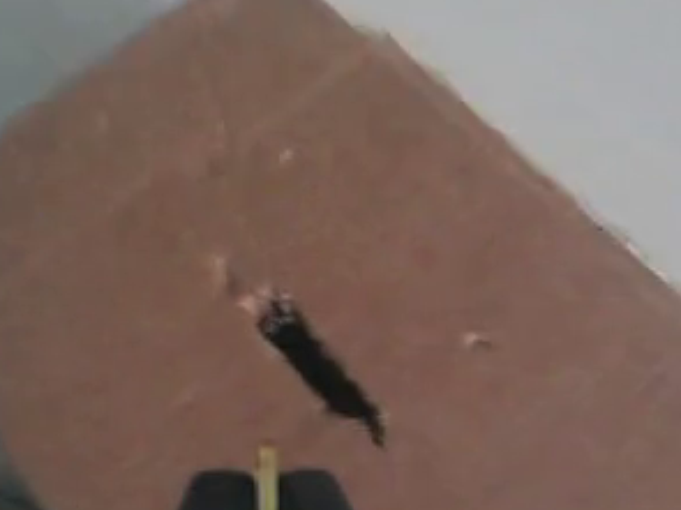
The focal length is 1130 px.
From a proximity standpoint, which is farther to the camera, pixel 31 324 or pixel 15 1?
pixel 15 1

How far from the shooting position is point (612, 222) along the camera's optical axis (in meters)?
0.392

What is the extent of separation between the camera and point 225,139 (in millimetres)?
284

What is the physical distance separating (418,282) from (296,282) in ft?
0.094

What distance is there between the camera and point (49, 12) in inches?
17.10

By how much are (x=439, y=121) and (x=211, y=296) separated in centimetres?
7.3

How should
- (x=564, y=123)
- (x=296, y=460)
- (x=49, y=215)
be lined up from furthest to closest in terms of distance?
(x=564, y=123), (x=49, y=215), (x=296, y=460)

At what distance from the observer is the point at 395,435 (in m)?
0.254

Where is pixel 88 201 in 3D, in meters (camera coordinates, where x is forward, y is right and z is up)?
(0.278, -0.062, 0.013)

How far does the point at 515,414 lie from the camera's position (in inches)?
10.06

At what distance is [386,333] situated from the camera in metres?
0.263

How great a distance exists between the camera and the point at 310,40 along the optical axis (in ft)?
0.972

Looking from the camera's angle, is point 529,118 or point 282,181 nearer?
point 282,181

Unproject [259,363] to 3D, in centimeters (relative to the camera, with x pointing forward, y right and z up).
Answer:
(26.1, -1.9, -2.5)

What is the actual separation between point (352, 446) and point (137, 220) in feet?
0.250

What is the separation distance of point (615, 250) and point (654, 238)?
123mm

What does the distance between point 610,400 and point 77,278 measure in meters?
0.126

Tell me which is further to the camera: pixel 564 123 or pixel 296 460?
pixel 564 123

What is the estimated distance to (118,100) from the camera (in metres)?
0.290

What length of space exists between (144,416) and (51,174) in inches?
2.69

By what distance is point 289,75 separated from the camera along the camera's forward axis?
0.292 meters

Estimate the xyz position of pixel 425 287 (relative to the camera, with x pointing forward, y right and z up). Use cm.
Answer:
(26.8, 2.0, -0.8)

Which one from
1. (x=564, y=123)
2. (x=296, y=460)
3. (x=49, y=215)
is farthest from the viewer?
(x=564, y=123)
